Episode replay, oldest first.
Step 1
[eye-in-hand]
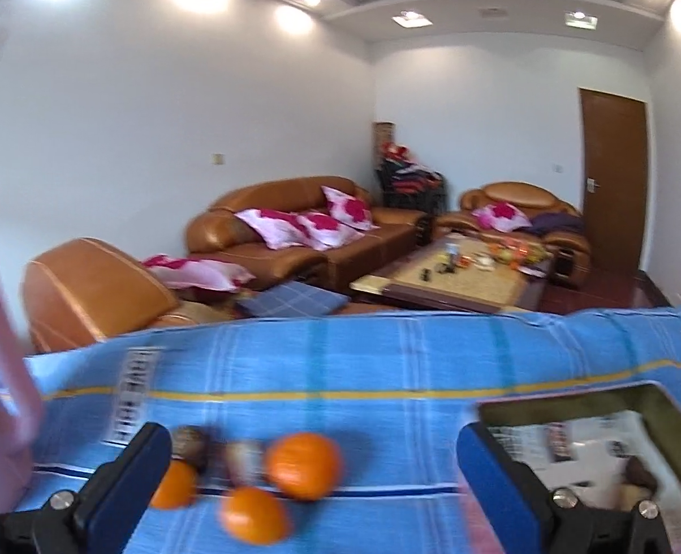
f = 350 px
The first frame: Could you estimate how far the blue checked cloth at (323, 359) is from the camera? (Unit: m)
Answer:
Approximately 0.27 metres.
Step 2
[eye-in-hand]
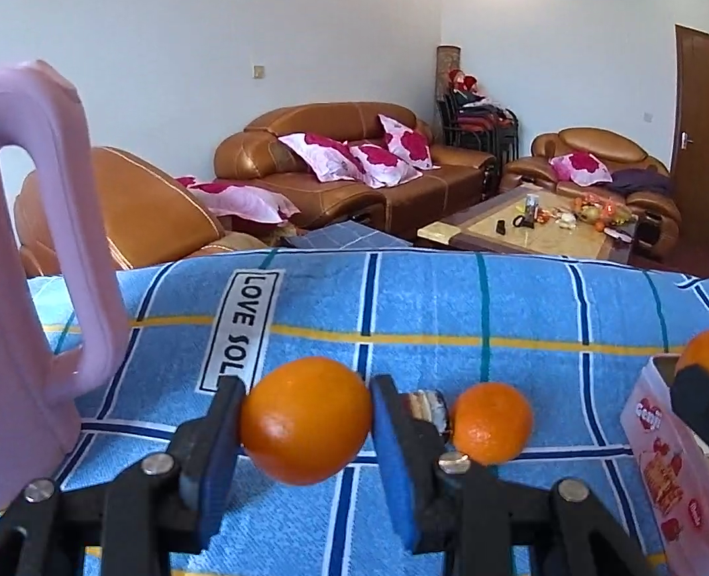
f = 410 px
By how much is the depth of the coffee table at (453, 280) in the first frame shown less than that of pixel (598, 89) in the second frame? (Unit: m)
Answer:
1.59 metres.
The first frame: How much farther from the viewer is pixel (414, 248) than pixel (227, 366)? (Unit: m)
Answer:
Approximately 2.92 metres.
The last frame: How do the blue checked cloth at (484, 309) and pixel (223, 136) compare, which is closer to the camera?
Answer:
The blue checked cloth at (484, 309).
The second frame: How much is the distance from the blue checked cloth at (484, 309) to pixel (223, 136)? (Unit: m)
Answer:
Approximately 2.37 metres.
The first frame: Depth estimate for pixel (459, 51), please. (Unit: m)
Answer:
Approximately 3.47 metres.
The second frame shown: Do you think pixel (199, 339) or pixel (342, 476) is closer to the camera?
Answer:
Pixel (342, 476).
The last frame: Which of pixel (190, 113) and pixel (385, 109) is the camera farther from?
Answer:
Pixel (385, 109).
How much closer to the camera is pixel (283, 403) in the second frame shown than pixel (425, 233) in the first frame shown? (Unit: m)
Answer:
3.35 metres.
